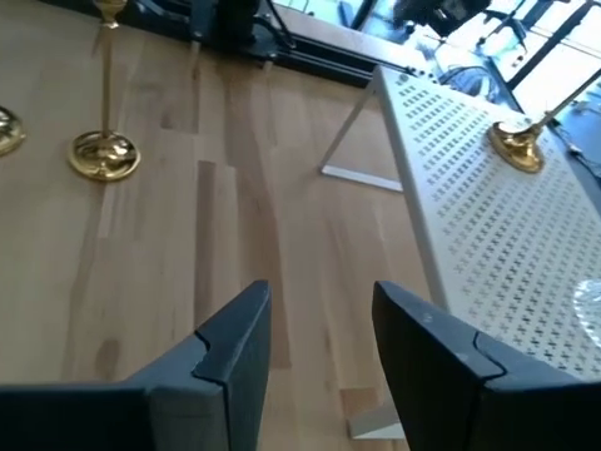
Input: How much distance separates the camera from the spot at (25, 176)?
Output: I'd estimate 0.368 metres.
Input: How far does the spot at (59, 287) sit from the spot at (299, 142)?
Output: It comes to 0.335 metres.
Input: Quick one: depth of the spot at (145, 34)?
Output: Approximately 0.547 metres.
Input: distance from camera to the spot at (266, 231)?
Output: The depth is 0.440 metres.
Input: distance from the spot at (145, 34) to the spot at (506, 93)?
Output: Estimated: 3.093 metres.
